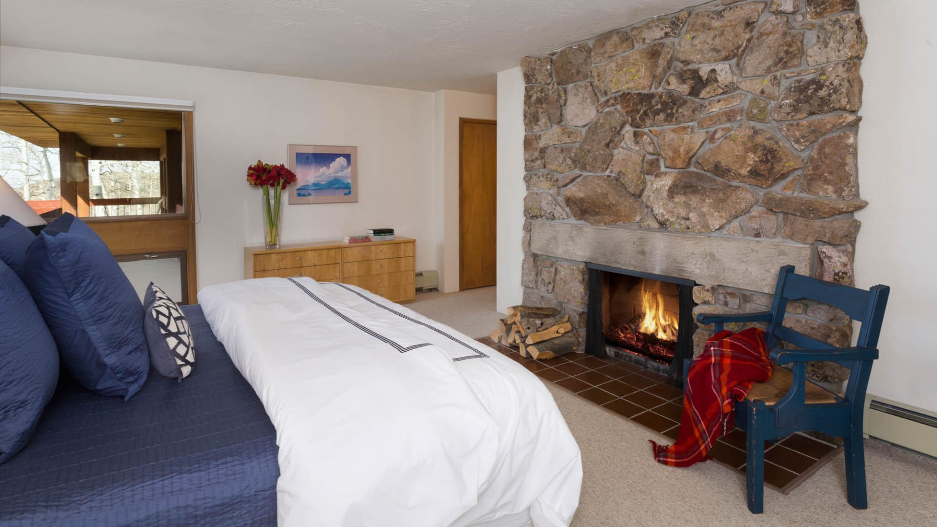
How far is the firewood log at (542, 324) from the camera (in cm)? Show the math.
Edge pixels: (519, 327), (569, 315)
Actual size ≈ 38.6 cm
Size in the image = √((569 - 519)² + (327 - 315)²) = 51 px
Focal length ≈ 540 px
Distance from the camera = focal length · actual size / size in the image = 540 · 38.6 / 51 = 408.7 cm
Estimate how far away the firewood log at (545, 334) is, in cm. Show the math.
Edge pixels: (524, 341), (571, 325)
Actual size ≈ 37.0 cm
Size in the image = √((571 - 524)² + (341 - 325)²) = 50 px
Distance from the camera = focal length · actual size / size in the image = 540 · 37.0 / 50 = 399.6 cm
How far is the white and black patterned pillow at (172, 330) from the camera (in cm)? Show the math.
Edge pixels: (157, 285), (178, 380)
Actual size ≈ 32.2 cm
Size in the image = √((178 - 157)² + (380 - 285)²) = 97 px
Distance from the camera = focal length · actual size / size in the image = 540 · 32.2 / 97 = 179.3 cm
